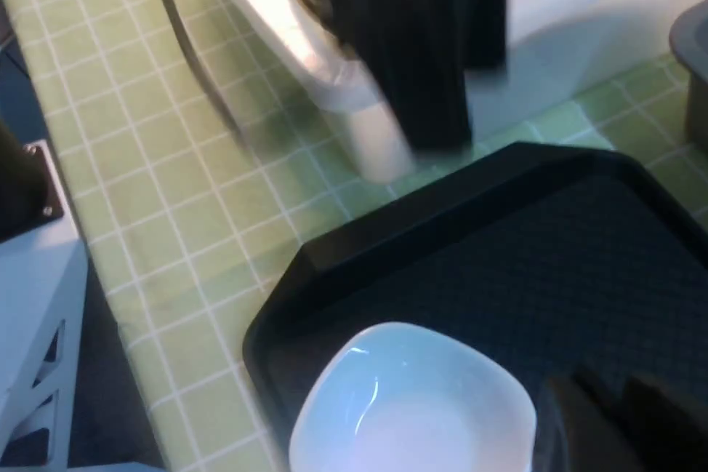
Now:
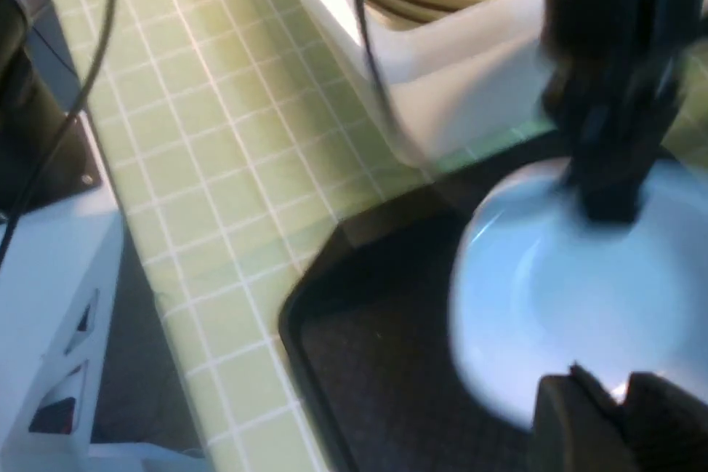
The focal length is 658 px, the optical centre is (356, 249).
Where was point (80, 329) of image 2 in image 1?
[48, 359]
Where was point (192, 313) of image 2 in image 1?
[157, 343]
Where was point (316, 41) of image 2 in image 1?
[279, 61]
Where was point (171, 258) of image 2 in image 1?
[135, 287]
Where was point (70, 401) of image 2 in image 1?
[42, 432]
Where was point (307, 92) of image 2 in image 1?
[271, 113]
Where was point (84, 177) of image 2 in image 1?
[46, 209]
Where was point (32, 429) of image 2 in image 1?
[3, 463]
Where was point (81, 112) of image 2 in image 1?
[43, 143]
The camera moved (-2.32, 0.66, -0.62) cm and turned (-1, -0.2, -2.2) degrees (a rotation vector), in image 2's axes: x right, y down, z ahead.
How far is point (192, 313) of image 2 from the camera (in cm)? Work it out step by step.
Same point in image 1: (157, 343)
Lens distortion: small
Corrected for the turn = (157, 343) rotated by (1, 0.2, 2.2) degrees = (157, 324)
Parallax in x = 157 - 192 = -35 px
Pixels from centre = 157 - 356 = -199 px
Depth = (focal length · move right - pixels from centre · move ahead) / parallax = (658 · (-2.32) - (-199) · (-0.62)) / (-35) = (-1526.56 - 123.38) / (-35) = -1649.94 / (-35) = 47.1 cm
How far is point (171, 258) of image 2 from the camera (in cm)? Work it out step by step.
Same point in image 1: (135, 287)
Lens distortion: small
Corrected for the turn = (135, 287) rotated by (1, 0.2, 2.2) degrees = (137, 267)
Parallax in x = 137 - 171 = -34 px
Pixels from centre = 137 - 356 = -219 px
Depth = (focal length · move right - pixels from centre · move ahead) / parallax = (658 · (-2.32) - (-219) · (-0.62)) / (-34) = (-1526.56 - 135.78) / (-34) = -1662.34 / (-34) = 48.9 cm
